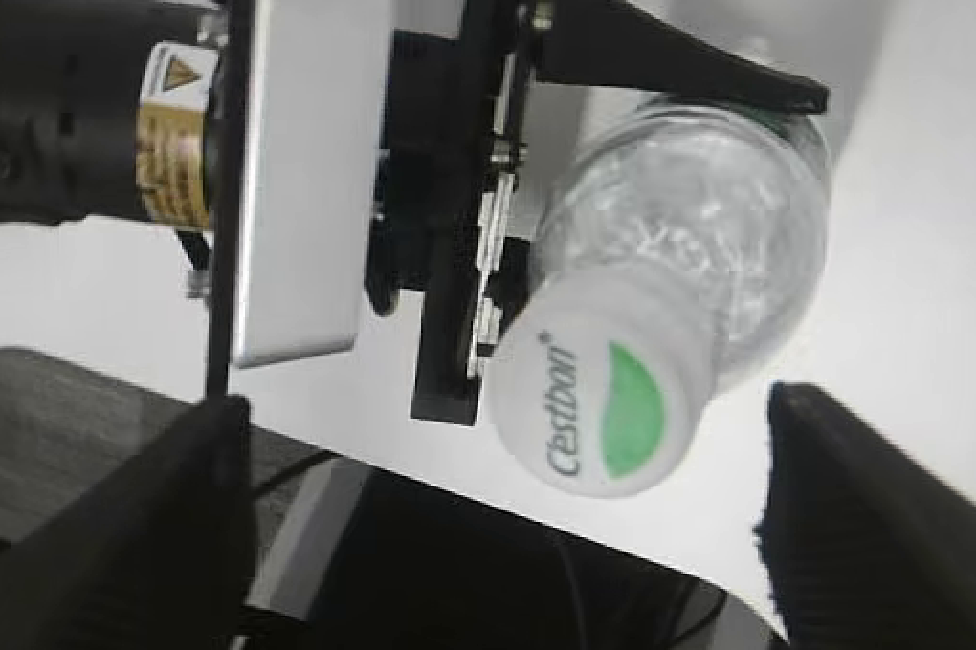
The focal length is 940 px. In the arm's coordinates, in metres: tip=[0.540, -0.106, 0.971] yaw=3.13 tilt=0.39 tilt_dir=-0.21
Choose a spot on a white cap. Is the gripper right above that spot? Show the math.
White cap: at (601, 373)
Going straight down, the gripper lands at: (557, 395)
Gap right in the image ≈ 0.006 m
Gap up in the image ≈ 0.004 m
Image right, in the arm's axes = (cos(yaw), sin(yaw)) = (cos(3.13), sin(3.13)) = (-1.000, 0.012)
Image up, in the arm's axes = (-sin(yaw), cos(yaw)) = (-0.012, -1.000)
Move = gap right × image right + gap up × image up = 0.006 × (-1.000, 0.012) + 0.004 × (-0.012, -1.000) = (-0.006, -0.004) m
New position = tip + move = (0.540, -0.106) + (-0.006, -0.004) = (0.534, -0.110) m
Length of the move = √((-0.006)² + (-0.004)²) = 0.007 m
Lined up (within 0.02 m)? 0.007 < 0.02, so yes
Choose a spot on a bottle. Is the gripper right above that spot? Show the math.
Bottle: at (678, 249)
Going straight down, the gripper lands at: (557, 395)
Gap right in the image ≈ 0.008 m
Gap up in the image ≈ 0.007 m
Image right, in the arm's axes = (cos(yaw), sin(yaw)) = (cos(3.13), sin(3.13)) = (-1.000, 0.012)
Image up, in the arm's axes = (-sin(yaw), cos(yaw)) = (-0.012, -1.000)
Move = gap right × image right + gap up × image up = 0.008 × (-1.000, 0.012) + 0.007 × (-0.012, -1.000) = (-0.008, -0.007) m
New position = tip + move = (0.540, -0.106) + (-0.008, -0.007) = (0.532, -0.113) m
Length of the move = √((-0.008)² + (-0.007)²) = 0.011 m
Lined up (within 0.02 m)? 0.011 < 0.02, so yes
